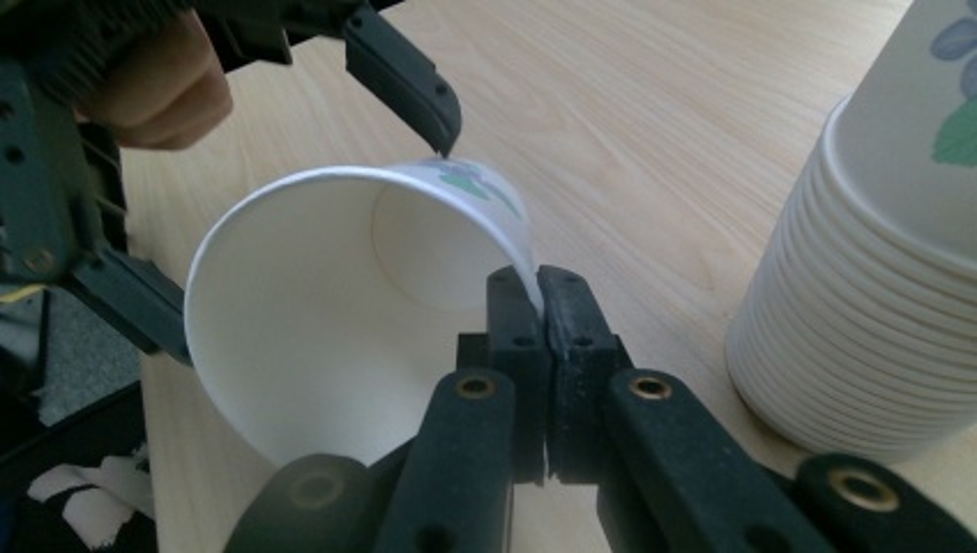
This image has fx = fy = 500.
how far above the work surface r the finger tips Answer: 3.8 inches
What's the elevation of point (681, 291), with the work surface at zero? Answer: 0.0 inches
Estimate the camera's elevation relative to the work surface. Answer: 7.4 inches
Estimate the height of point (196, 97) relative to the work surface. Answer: 4.1 inches
